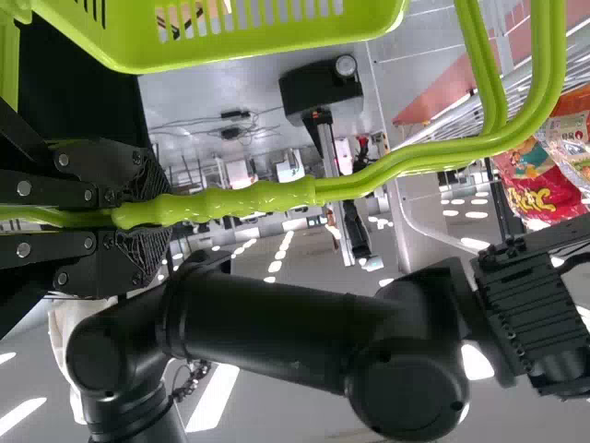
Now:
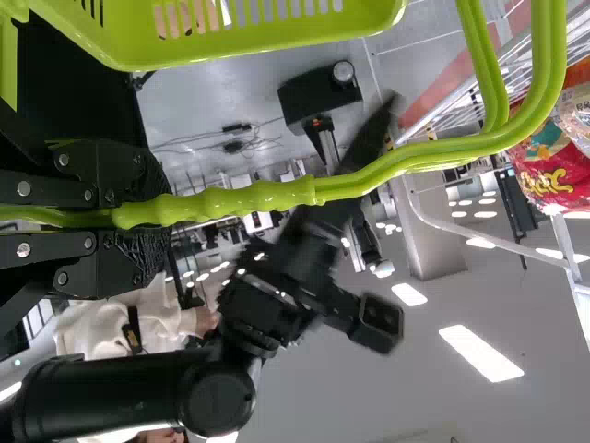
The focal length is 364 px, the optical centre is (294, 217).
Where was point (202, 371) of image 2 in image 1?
moved
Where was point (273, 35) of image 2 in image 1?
moved
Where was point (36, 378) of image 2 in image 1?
moved
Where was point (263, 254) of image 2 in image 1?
moved
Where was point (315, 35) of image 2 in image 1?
moved
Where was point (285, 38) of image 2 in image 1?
moved
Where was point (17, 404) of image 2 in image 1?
moved
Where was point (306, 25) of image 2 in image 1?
moved
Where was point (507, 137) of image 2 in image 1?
moved
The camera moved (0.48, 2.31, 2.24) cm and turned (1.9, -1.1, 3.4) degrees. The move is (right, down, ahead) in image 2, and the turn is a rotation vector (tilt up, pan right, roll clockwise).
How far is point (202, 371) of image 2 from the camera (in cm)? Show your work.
Same point in image 1: it moved, so can't triangulate
Depth ≈ 34.8 cm
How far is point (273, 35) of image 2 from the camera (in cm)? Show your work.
Same point in image 1: it moved, so can't triangulate
Depth ≈ 31.2 cm
